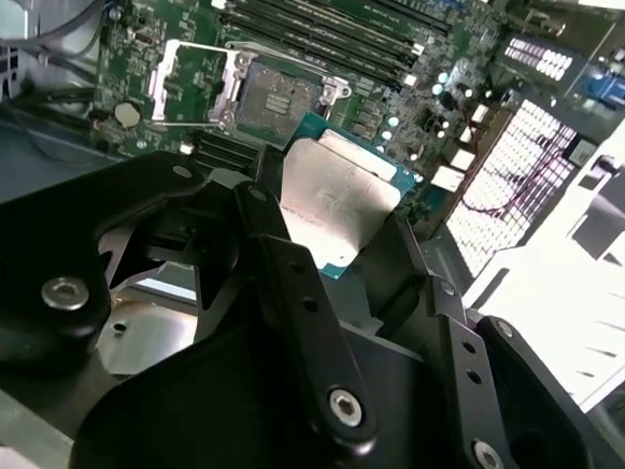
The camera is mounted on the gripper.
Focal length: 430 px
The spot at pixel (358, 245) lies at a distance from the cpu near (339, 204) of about 1.8cm.
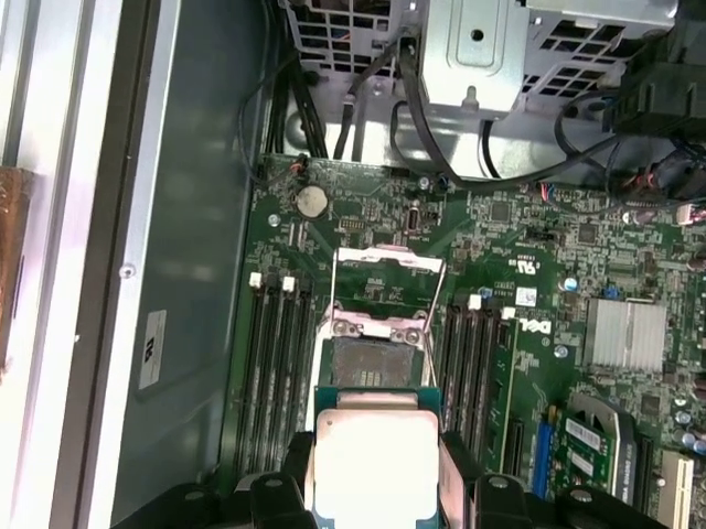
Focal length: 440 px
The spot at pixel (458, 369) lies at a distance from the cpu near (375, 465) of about 14.1cm.
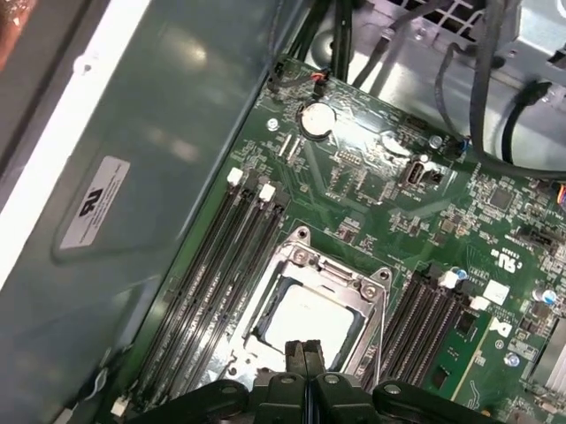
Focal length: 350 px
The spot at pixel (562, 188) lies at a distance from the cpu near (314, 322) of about 16.0cm.
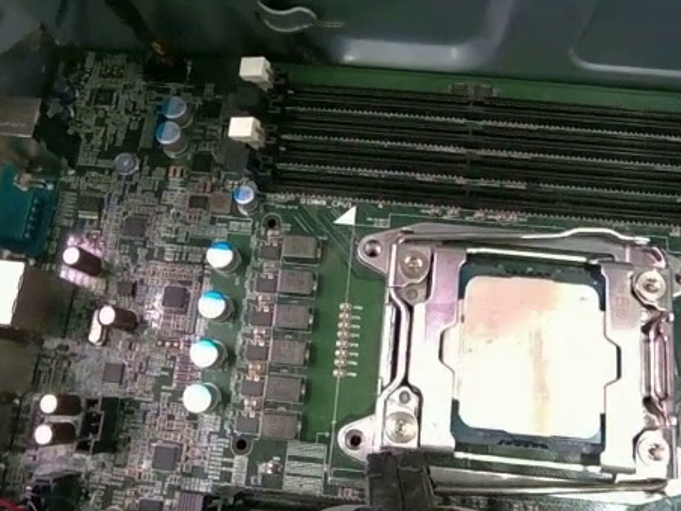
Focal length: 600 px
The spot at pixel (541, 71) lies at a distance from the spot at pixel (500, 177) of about 4.0cm.
